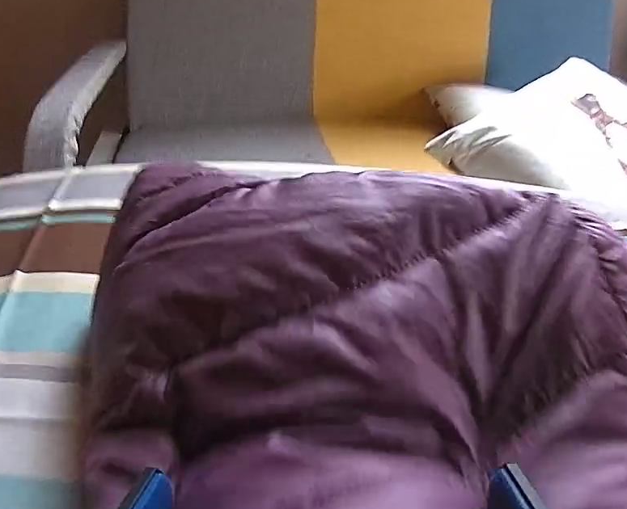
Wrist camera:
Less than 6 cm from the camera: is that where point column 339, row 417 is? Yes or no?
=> No
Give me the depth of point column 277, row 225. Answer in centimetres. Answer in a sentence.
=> In camera coordinates, point column 277, row 225 has a depth of 16.4 cm.
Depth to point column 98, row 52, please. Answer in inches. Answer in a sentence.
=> Point column 98, row 52 is at a depth of 31.4 in.
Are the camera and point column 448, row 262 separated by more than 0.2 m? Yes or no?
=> No
